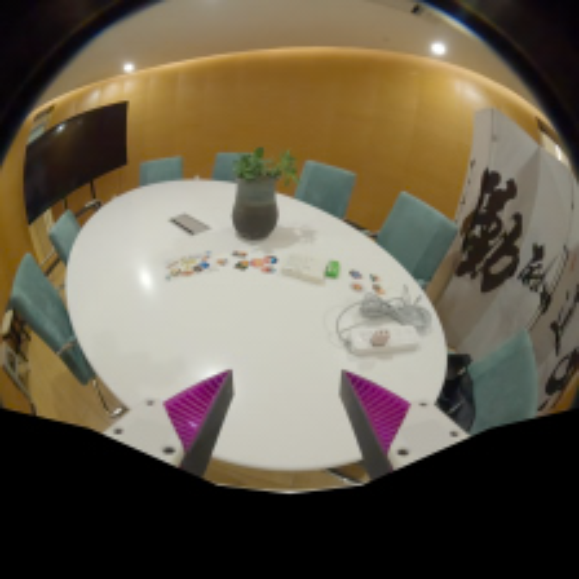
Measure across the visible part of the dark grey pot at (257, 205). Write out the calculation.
Physical size: about 17.0 cm
Opposite edges: (233, 209), (275, 209)
Size in pixels = 275 - 233 = 42 px
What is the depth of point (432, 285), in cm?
150.9
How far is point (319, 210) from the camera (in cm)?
133.4
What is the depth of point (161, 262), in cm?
78.8
